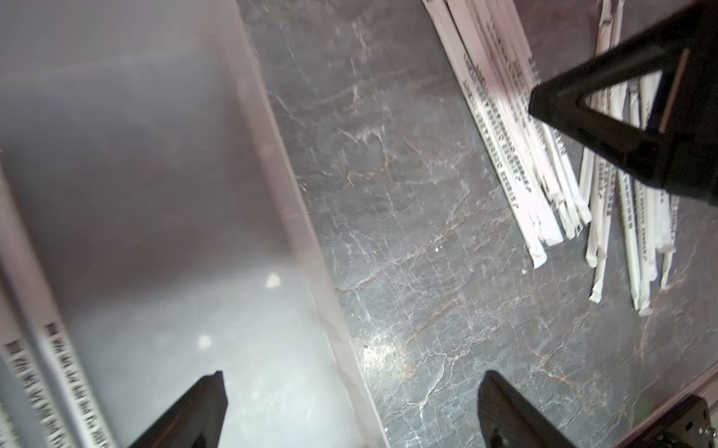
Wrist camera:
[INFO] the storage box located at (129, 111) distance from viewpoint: 16.1 centimetres
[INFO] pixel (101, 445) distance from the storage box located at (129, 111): 16.2 centimetres
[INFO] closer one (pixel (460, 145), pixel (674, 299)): Pixel (460, 145)
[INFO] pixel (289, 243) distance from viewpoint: 19.3 centimetres
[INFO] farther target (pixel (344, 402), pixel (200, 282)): Pixel (344, 402)
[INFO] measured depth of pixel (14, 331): 13.6 centimetres
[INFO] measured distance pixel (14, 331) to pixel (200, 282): 7.9 centimetres
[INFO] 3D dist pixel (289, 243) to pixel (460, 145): 16.1 centimetres
